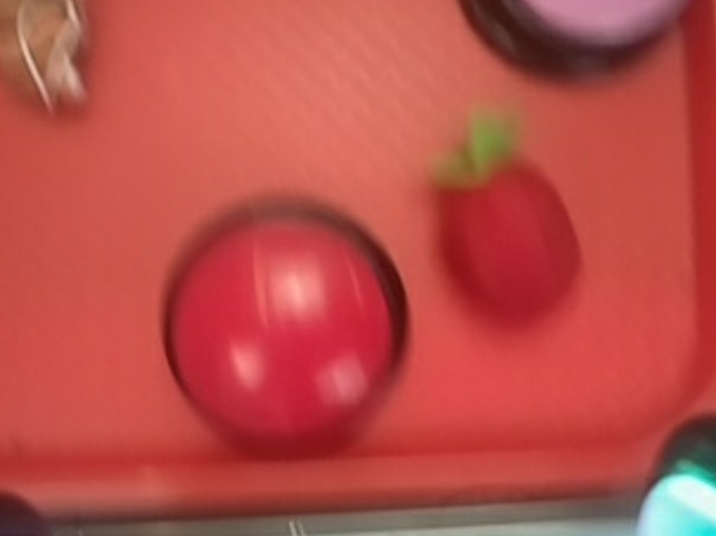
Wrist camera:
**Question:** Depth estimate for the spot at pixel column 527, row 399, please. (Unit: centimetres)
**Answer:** The camera is 28.5 centimetres from the spot at pixel column 527, row 399.

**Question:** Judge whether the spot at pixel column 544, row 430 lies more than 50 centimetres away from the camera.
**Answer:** no

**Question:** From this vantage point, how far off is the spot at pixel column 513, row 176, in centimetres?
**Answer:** Estimated at 25.3 centimetres.

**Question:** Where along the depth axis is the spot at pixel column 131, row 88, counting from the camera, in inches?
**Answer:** The camera is 11.0 inches from the spot at pixel column 131, row 88.

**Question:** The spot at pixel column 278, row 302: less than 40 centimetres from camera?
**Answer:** yes

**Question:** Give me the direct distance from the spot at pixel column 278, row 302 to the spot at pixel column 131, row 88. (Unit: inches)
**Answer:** Close to 3.9 inches.

